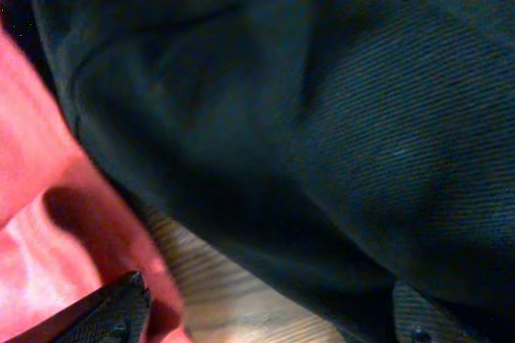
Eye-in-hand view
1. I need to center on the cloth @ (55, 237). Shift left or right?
Measured against the claw, the cloth @ (55, 237) lies left.
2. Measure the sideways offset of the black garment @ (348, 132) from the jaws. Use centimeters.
The lateral move that lines the hand up with the black garment @ (348, 132) is 2.1 centimeters to the right.
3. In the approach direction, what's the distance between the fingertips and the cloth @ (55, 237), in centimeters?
Projected onto the approach axis, the distance from the fingertips to the cloth @ (55, 237) comes to 2.4 centimeters.
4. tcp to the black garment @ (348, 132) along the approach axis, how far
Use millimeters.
Projected onto the approach axis, the distance from the fingertips to the black garment @ (348, 132) comes to 10 millimeters.
